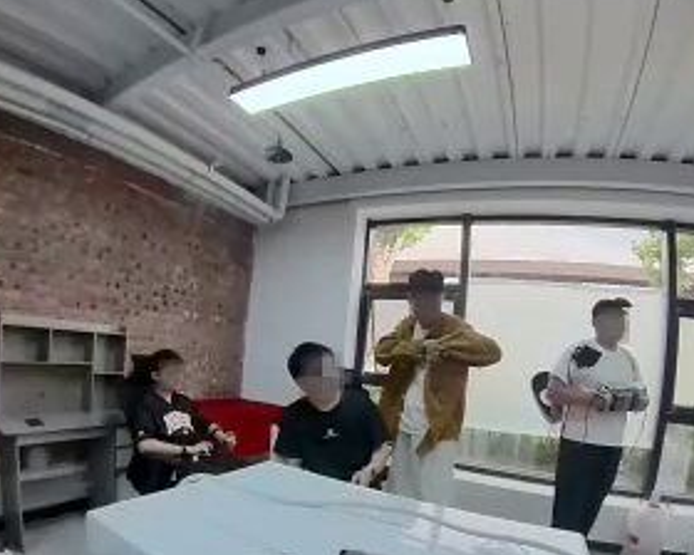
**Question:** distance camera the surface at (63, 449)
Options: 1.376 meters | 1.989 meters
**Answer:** 1.989 meters

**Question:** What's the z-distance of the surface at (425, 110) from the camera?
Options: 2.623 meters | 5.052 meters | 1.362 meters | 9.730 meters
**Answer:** 2.623 meters

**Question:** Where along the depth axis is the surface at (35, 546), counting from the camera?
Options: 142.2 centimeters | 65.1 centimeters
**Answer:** 142.2 centimeters

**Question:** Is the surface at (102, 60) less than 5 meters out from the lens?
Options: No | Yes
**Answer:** Yes

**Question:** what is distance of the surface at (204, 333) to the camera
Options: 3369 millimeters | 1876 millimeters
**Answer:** 3369 millimeters

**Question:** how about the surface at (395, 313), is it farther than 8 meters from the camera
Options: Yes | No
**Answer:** No

